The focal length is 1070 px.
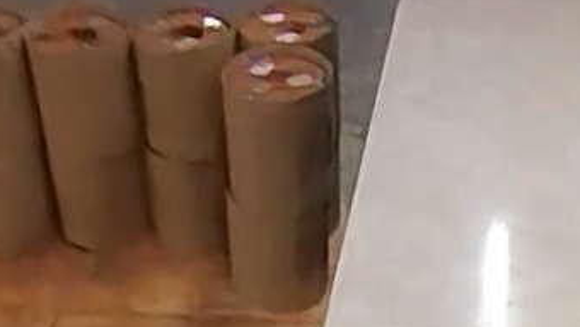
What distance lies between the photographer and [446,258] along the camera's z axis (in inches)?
22.29

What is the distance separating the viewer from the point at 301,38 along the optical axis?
2.880ft

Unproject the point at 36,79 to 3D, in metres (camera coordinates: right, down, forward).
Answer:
(-0.215, -0.072, 0.909)

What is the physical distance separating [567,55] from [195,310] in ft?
1.290

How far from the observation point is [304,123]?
81.6cm

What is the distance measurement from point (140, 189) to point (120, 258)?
6.9 centimetres

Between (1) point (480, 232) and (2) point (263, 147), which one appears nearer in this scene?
(1) point (480, 232)

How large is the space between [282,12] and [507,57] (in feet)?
0.820

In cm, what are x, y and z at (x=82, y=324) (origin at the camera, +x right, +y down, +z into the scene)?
(-17.8, 13.9, 91.9)

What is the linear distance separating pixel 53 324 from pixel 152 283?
9.7 cm

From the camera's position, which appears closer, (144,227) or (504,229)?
(504,229)

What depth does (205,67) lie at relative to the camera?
0.844 metres

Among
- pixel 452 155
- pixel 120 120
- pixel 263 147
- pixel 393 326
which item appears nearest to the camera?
pixel 393 326

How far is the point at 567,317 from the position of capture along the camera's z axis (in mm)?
537

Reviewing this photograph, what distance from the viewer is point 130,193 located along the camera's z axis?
97.3 cm

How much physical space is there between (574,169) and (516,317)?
0.447 feet

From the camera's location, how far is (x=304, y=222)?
34.78 inches

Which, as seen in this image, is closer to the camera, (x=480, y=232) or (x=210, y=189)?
(x=480, y=232)

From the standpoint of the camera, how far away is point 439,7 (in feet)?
2.633

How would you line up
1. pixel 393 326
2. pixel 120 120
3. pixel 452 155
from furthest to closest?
pixel 120 120, pixel 452 155, pixel 393 326

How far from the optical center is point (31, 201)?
3.215ft

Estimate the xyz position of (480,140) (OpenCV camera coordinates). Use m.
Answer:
(0.117, -0.014, 0.654)

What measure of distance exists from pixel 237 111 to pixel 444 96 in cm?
19.7
